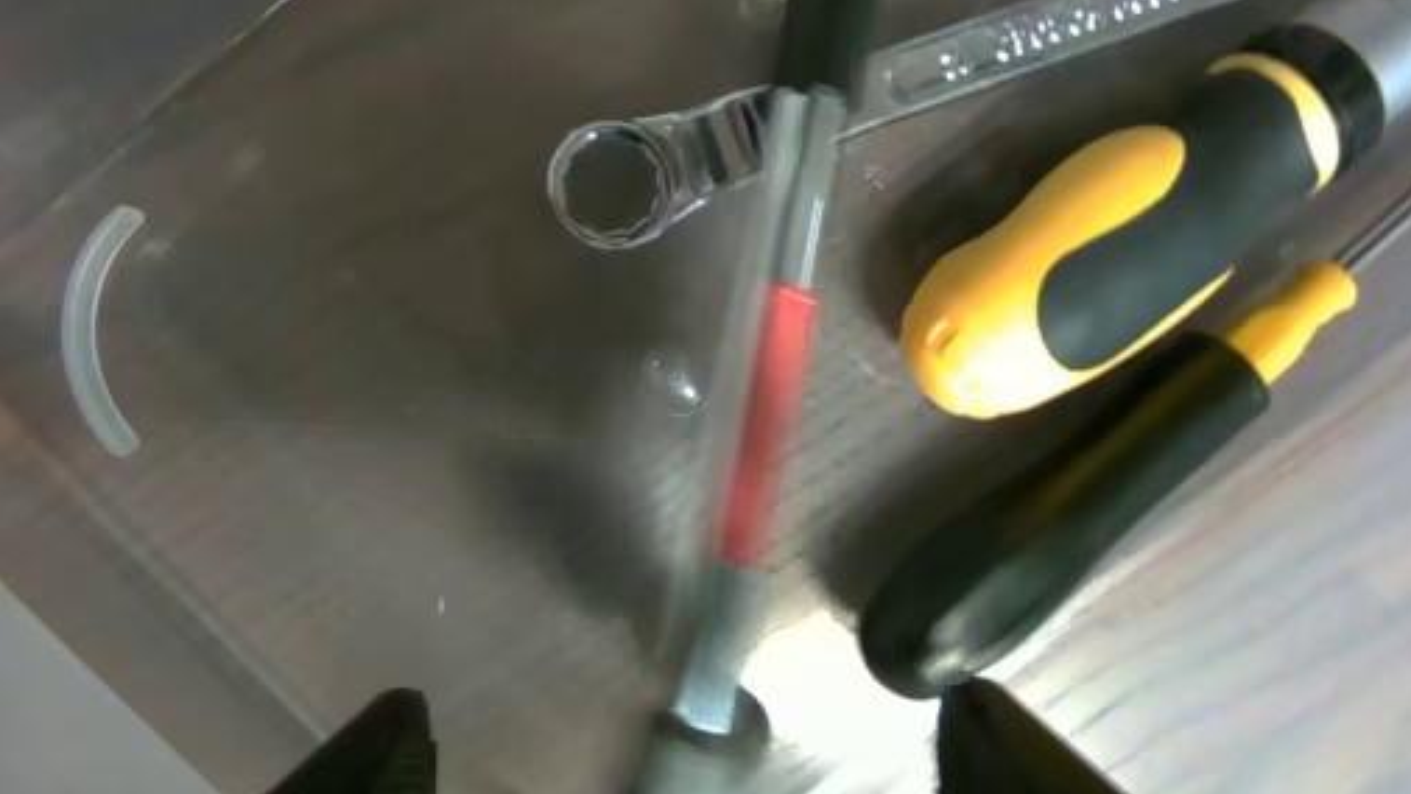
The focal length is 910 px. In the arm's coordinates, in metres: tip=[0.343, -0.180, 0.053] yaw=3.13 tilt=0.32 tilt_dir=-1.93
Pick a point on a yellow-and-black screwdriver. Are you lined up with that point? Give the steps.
Yellow-and-black screwdriver: pixel (1001, 563)
Going straight down, the gripper lands at: (673, 548)
Error right in the picture: about 0.050 m
Error up in the picture: about 0.003 m
Picture right, in the arm's axes = (cos(yaw), sin(yaw)) = (cos(3.13), sin(3.13)) = (-1.000, 0.012)
Picture up, in the arm's axes = (-sin(yaw), cos(yaw)) = (-0.012, -1.000)
Move = error right * picture right + error up * picture up = 0.050 * (-1.000, 0.012) + 0.003 * (-0.012, -1.000) = (-0.050, -0.002) m
New position = tip + move = (0.343, -0.180) + (-0.050, -0.002) = (0.293, -0.182) m
Length of the move = sqrt((-0.050)^2 + (-0.002)^2) = 0.050 m
Lined up (within 0.02 m)? 0.050 >= 0.02, so no
